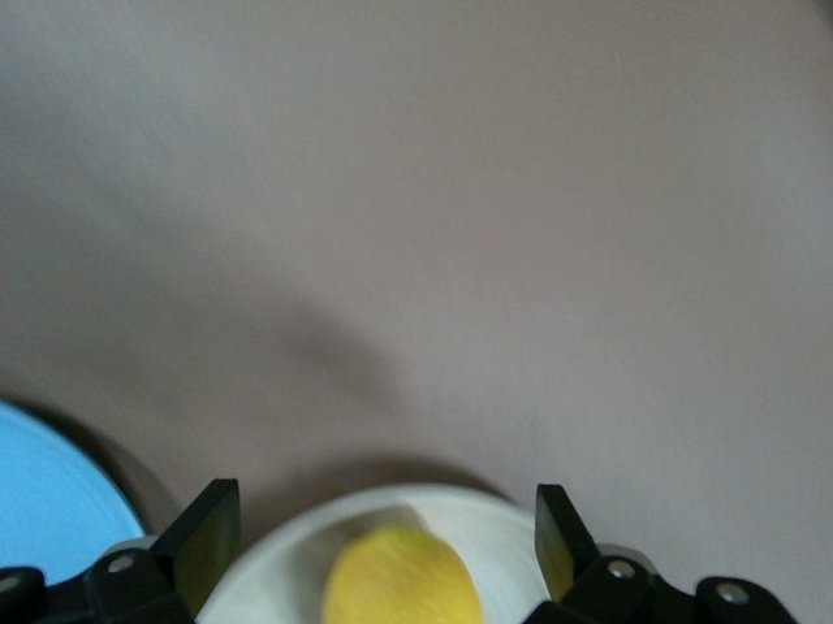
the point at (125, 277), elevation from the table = 0.000 meters
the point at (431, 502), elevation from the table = 0.018 meters
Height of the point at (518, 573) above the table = 0.015 meters
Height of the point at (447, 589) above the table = 0.060 meters
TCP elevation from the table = 0.067 meters
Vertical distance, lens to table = 0.226 meters
